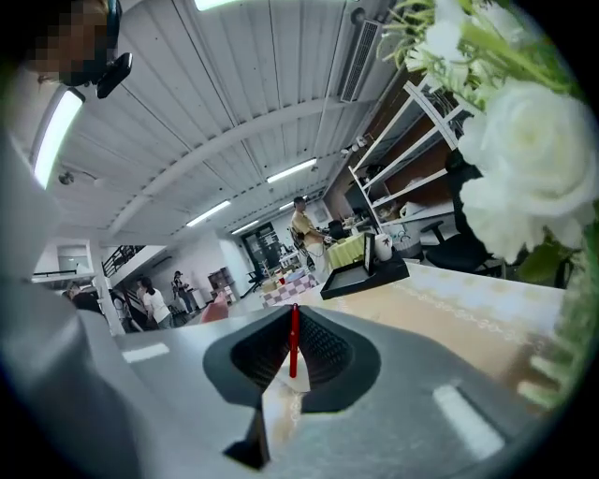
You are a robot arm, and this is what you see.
Q1. ok so the point at 278,108 and the point at 376,155, which one is further away from the camera in this shot
A1. point at 376,155

Q2. How far from the camera would you say the point at 335,303 is in metres? Round it.
A2. 0.4

Q3. Which sits closer to the camera, the point at 410,138 or the point at 237,259, in this frame?
A3. point at 410,138

Q4. I need the actual distance from the point at 424,175 to the point at 237,259, not the on-screen one. Report lengths in metres. Round it.
A4. 5.6

Q5. the depth at the point at 424,175 in metres? Round it.
A5. 1.8

Q6. Need depth of the point at 240,194 from the camera. Report lengths in metres. Round it.
A6. 3.6

